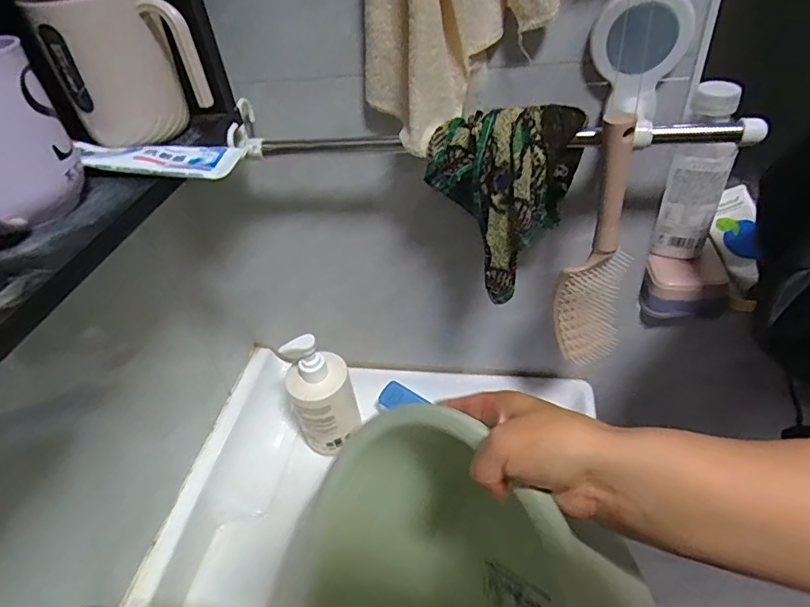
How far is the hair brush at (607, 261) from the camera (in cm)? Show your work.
Edge pixels: (626, 116), (576, 365)
Real size across the view ≈ 23.4 cm
Size in pixels = √((626 - 576)² + (365 - 116)²) = 254 px
Focal length ≈ 520 px
Distance = focal length · real size / size in pixels = 520 · 23.4 / 254 = 47.9 cm
